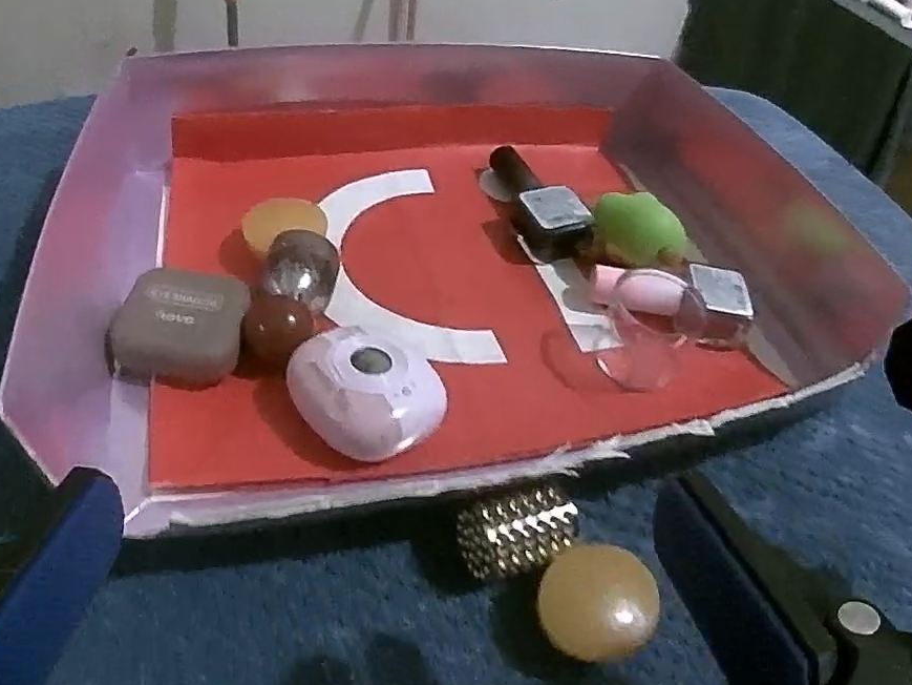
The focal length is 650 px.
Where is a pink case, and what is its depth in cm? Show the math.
Pixel: (368, 391)
Edge pixels: (310, 427), (419, 354)
Apparent size = sqrt((419 - 310)^2 + (427 - 354)^2) = 131 px
Physical size: about 4.4 cm
Distance from the camera = focal length * physical size / apparent size = 650 * 4.4 / 131 = 21.8 cm
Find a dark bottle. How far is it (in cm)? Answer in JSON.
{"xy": [542, 208], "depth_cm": 29.9}
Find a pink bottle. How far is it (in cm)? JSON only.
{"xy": [671, 295], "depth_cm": 26.3}
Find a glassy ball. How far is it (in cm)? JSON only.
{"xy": [299, 271], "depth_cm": 24.8}
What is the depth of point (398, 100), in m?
0.339
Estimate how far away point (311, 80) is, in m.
0.321
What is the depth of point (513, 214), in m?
0.310
